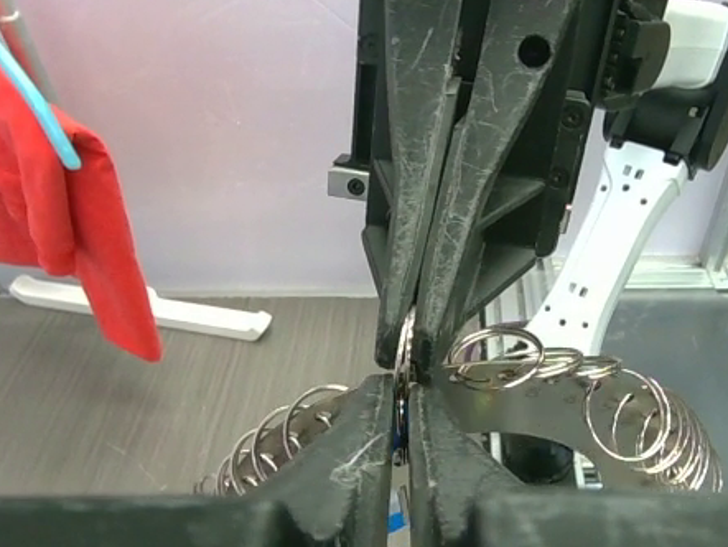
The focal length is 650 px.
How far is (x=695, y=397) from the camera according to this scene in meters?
0.652

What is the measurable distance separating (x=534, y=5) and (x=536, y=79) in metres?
0.018

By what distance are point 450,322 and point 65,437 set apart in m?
0.672

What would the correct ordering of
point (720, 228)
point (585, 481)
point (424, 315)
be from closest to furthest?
point (424, 315) → point (585, 481) → point (720, 228)

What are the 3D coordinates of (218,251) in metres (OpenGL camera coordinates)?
(-0.195, 0.029, -0.889)

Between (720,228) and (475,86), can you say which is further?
(720,228)

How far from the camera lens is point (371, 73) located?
191 mm

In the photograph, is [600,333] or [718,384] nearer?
[600,333]

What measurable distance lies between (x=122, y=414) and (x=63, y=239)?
0.876 feet

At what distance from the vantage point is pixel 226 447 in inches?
26.53

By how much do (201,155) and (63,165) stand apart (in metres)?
0.325

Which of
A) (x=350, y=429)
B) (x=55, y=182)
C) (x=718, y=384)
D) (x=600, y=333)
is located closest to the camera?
(x=350, y=429)

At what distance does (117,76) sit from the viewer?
29.10 inches

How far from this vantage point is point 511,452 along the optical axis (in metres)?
0.591

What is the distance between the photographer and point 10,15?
608 millimetres

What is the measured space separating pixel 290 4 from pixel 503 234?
0.555 m

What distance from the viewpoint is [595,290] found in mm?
510

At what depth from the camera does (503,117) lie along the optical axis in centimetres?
15.4

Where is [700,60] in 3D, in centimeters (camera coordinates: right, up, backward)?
(22.7, 14.4, -42.8)

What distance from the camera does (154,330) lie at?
62.0cm

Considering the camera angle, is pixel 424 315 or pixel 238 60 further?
pixel 238 60

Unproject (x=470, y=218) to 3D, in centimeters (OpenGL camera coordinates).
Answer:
(2.5, 1.3, -15.1)

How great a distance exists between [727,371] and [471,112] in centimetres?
65.4
